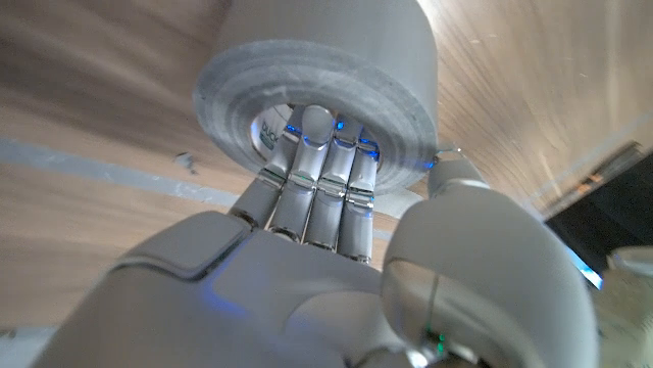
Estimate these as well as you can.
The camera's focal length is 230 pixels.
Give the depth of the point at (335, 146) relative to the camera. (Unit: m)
Roughly 0.113 m
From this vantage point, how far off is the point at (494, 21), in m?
Roughly 0.201 m
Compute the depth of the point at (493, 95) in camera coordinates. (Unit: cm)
Roughly 26.0 cm
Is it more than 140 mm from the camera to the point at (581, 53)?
Yes
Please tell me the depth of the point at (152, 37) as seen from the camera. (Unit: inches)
Roughly 5.4 in
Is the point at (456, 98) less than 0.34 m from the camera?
Yes
